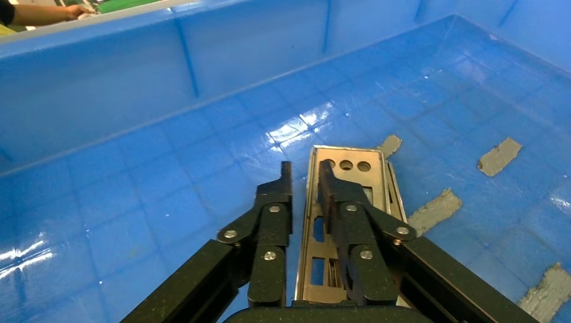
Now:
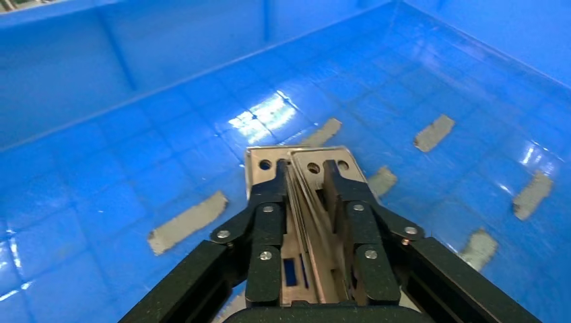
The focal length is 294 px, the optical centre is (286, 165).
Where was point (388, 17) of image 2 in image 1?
[446, 32]
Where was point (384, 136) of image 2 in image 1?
[447, 157]
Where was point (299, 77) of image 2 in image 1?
[357, 90]
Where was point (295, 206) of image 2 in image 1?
hidden
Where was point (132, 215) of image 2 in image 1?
[196, 221]
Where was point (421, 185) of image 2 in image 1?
[487, 211]
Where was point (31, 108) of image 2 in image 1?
[107, 110]
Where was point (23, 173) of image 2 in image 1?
[95, 172]
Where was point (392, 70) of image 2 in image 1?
[452, 88]
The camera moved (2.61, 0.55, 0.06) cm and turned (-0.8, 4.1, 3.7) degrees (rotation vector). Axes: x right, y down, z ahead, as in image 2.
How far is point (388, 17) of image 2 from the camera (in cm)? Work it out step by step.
Match in image 1: (446, 32)
Lens distortion: small
With the camera's turn undone = (446, 32) rotated by (0.8, -4.1, -3.7) degrees = (412, 23)
Disparity in x = 412 - 388 = 24 px
Pixels from centre = 412 - 286 = 126 px
Depth = (focal length * move right - pixels from centre * move ahead) / disparity = (294 * 2.61 - 126 * 0.06) / 24 = (767.34 - 7.56) / 24 = 759.78 / 24 = 31.7 cm
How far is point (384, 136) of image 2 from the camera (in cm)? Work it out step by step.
Match in image 1: (447, 157)
Lens distortion: small
With the camera's turn undone = (447, 157) rotated by (0.8, -4.1, -3.7) degrees = (420, 144)
Disparity in x = 420 - 384 = 36 px
Pixels from centre = 420 - 286 = 134 px
Depth = (focal length * move right - pixels from centre * move ahead) / disparity = (294 * 2.61 - 134 * 0.06) / 36 = (767.34 - 8.04) / 36 = 759.3 / 36 = 21.1 cm
